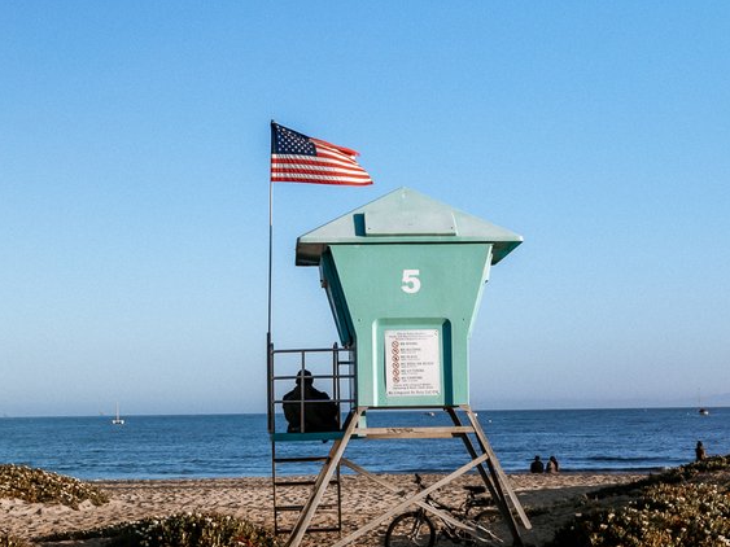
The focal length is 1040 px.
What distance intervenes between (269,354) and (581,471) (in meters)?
34.4

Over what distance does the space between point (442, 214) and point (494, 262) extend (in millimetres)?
931

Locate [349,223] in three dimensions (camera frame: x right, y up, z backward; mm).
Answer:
(-161, 516, -10885)

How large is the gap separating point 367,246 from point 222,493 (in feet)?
65.4

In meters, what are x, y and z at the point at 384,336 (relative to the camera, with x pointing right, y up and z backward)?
(0.20, -0.65, -10.78)

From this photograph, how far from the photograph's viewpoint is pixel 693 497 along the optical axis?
41.9ft

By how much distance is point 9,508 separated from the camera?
1931cm

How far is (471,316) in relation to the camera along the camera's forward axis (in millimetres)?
10810

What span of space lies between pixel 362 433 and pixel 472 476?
1167 inches

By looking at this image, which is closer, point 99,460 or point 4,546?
point 4,546

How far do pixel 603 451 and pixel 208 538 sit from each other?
62446 mm

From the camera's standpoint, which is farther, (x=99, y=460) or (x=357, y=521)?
(x=99, y=460)

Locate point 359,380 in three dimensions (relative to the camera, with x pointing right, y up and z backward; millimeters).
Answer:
(-52, -1096, -10623)

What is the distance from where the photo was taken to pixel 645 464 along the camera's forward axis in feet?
167

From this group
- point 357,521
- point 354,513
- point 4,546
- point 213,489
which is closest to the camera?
point 4,546

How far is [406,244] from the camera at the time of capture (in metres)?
10.8

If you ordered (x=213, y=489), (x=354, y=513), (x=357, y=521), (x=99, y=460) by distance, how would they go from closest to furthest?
(x=357, y=521) < (x=354, y=513) < (x=213, y=489) < (x=99, y=460)

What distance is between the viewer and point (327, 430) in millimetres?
11011

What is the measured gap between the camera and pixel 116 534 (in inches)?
503

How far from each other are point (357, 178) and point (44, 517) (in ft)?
34.3

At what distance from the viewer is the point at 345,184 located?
38.8 feet

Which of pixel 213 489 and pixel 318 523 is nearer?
pixel 318 523

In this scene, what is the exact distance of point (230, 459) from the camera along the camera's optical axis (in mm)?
63077
